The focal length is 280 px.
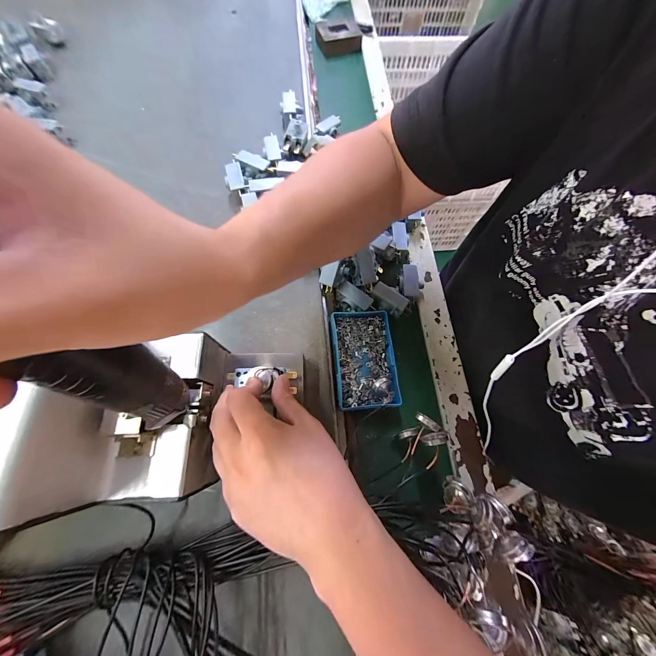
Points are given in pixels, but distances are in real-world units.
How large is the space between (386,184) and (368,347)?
18.6 centimetres

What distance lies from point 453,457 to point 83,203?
35.0 cm

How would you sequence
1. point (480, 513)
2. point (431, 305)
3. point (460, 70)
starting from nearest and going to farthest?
point (460, 70)
point (480, 513)
point (431, 305)

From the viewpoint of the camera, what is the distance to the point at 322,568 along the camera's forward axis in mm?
163

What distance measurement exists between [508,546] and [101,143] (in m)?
0.680

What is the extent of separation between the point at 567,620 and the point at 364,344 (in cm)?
61.1

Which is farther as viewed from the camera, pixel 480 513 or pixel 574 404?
pixel 480 513

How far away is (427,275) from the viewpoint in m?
0.385

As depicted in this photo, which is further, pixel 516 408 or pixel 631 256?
pixel 516 408

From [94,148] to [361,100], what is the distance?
50.6 cm

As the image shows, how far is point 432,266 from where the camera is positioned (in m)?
0.390

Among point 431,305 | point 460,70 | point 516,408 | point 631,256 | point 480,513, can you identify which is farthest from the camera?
point 431,305

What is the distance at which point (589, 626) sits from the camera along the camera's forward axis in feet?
1.589

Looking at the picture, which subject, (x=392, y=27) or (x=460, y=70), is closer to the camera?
(x=460, y=70)

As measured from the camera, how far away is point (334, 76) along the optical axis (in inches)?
21.83

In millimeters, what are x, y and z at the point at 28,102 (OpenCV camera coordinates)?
(-435, -328, 402)

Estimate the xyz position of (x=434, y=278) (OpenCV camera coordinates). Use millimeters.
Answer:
(147, -69, 384)

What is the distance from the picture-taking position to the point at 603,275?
186mm

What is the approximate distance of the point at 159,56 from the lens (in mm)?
475

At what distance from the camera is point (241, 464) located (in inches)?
7.26

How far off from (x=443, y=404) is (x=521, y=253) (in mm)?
182

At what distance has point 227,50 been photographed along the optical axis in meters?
0.477

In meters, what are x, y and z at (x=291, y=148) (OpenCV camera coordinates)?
(-0.052, -0.257, 0.395)
